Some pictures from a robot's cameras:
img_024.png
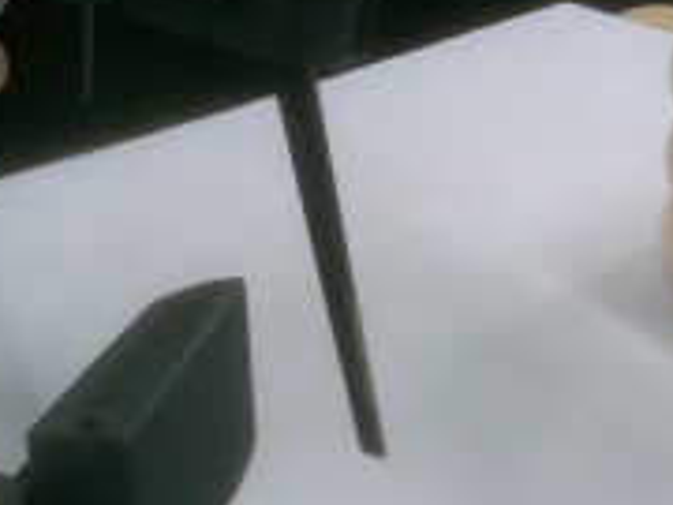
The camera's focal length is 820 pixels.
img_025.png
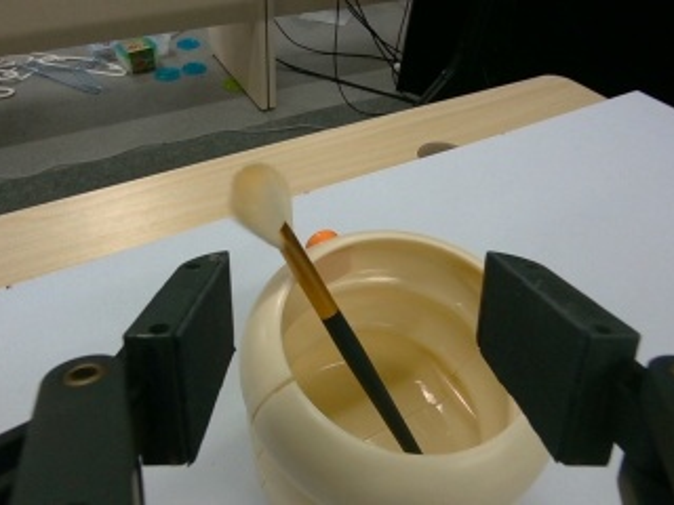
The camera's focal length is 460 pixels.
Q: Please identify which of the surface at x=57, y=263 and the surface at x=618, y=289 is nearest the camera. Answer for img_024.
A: the surface at x=618, y=289
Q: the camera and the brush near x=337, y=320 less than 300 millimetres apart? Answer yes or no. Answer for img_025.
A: Yes.
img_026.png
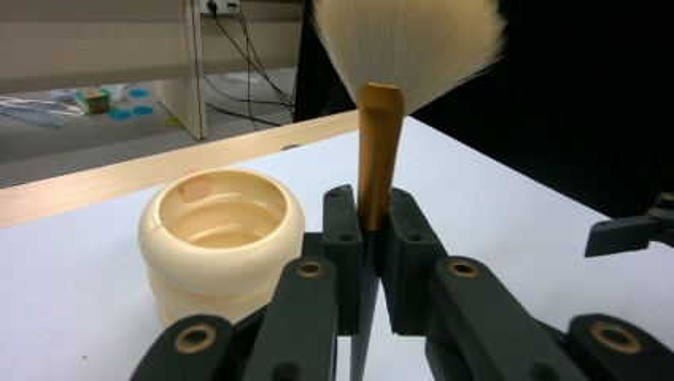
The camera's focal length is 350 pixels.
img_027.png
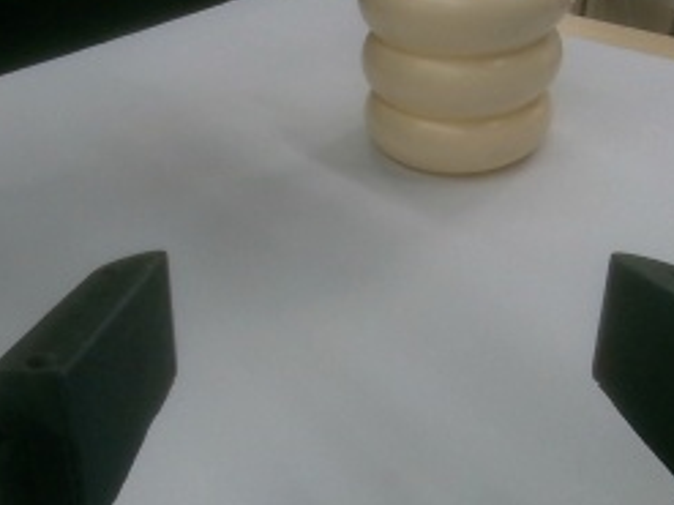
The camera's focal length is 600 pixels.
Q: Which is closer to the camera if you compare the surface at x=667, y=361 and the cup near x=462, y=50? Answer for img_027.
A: the surface at x=667, y=361
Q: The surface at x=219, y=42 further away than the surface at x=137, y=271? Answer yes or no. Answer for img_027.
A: Yes.
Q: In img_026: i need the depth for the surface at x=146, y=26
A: Roughly 1339 millimetres.
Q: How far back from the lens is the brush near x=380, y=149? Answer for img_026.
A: Estimated at 87 millimetres.
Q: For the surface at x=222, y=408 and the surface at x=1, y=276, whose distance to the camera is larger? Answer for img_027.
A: The surface at x=1, y=276 lies farther out.
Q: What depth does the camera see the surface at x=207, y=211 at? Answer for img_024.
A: Around 412 millimetres.
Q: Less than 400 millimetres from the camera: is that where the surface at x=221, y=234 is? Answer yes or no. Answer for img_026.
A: Yes.
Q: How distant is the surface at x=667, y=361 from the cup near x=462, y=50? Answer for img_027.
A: approx 211 millimetres
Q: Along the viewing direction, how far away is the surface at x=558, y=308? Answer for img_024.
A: Close to 305 millimetres.
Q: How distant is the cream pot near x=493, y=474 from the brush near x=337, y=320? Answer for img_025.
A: That's roughly 63 millimetres.
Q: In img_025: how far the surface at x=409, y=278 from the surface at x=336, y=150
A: I'd say 259 millimetres.
